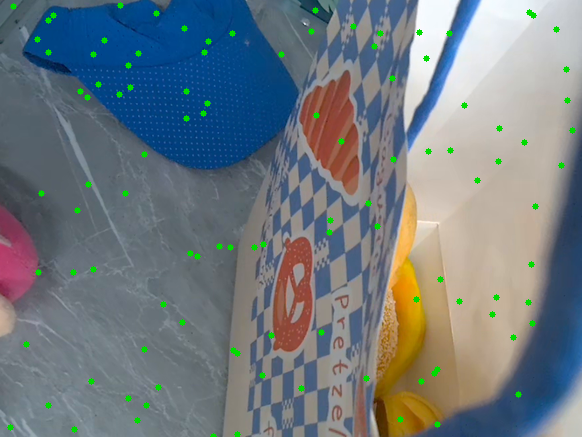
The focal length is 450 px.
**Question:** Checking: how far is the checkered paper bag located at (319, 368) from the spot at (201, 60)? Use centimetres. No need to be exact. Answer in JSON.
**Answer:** {"result_cm": 31}

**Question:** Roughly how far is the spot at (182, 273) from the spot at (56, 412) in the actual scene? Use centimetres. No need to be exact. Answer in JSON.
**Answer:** {"result_cm": 12}

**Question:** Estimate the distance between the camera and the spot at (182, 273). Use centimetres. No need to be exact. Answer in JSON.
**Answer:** {"result_cm": 37}

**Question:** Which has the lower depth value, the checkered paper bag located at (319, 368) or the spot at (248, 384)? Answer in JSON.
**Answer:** {"result": "checkered paper bag located at (319, 368)"}

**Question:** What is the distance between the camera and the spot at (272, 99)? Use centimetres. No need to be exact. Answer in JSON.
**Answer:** {"result_cm": 44}

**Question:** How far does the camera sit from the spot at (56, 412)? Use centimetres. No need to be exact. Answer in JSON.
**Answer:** {"result_cm": 31}

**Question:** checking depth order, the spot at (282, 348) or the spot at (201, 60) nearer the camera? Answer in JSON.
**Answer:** {"result": "spot at (282, 348)"}

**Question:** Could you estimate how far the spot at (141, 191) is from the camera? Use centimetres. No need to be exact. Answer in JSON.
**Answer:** {"result_cm": 40}

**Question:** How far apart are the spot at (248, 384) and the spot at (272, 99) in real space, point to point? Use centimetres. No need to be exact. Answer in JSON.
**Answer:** {"result_cm": 26}

